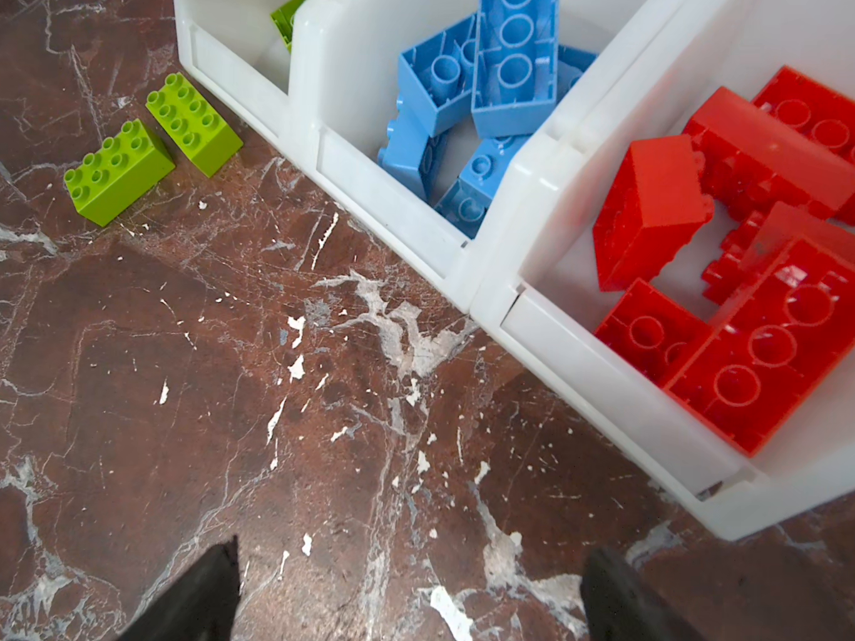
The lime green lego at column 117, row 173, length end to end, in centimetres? That's around 6.8 cm.
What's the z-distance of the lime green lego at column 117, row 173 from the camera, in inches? The depth is 10.7 in.
